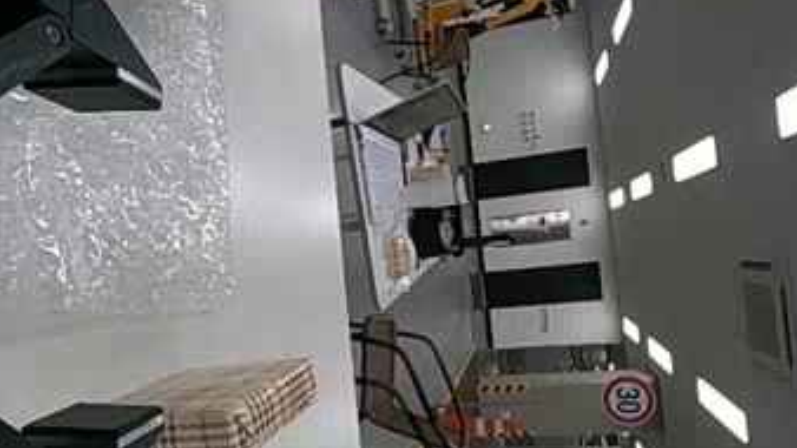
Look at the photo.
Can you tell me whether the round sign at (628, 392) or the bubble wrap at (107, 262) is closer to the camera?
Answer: The bubble wrap.
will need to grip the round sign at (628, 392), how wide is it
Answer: 0.44 m.
